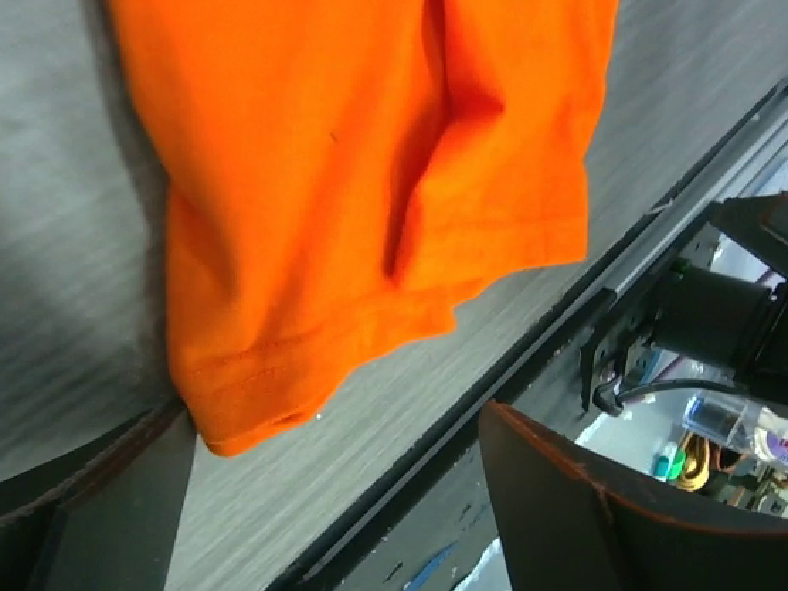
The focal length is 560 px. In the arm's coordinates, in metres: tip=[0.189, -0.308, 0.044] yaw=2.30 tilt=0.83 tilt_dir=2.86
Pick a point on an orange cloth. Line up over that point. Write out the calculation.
Orange cloth: at (373, 159)
Going straight down, the gripper lands at: (300, 389)
Error right in the image ≈ 0.034 m
Error up in the image ≈ 0.059 m
Image right, in the arm's axes = (cos(yaw), sin(yaw)) = (cos(2.30), sin(2.30)) = (-0.666, 0.746)
Image up, in the arm's axes = (-sin(yaw), cos(yaw)) = (-0.746, -0.666)
Move = error right × image right + error up × image up = 0.034 × (-0.666, 0.746) + 0.059 × (-0.746, -0.666) = (-0.067, -0.014) m
Target = tip + move = (0.189, -0.308) + (-0.067, -0.014) = (0.122, -0.322) m
Length of the move = √((-0.067)² + (-0.014)²) = 0.068 m
Lined up before moving (within 0.02 m)? 0.068 ≥ 0.02, so no
